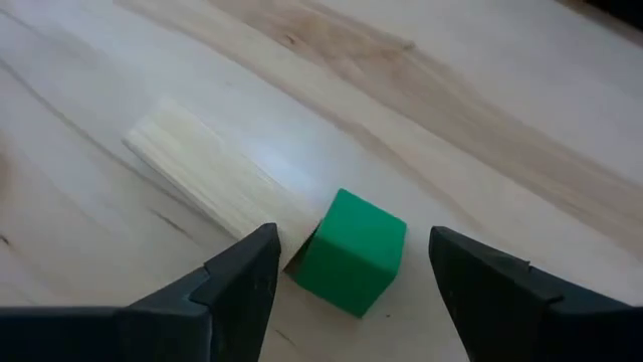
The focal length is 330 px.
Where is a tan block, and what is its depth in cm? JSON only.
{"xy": [206, 171], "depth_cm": 12.7}
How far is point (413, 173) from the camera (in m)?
0.14
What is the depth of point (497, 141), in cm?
14.1
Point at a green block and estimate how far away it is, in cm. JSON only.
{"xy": [352, 251], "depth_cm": 11.1}
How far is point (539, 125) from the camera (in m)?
0.14
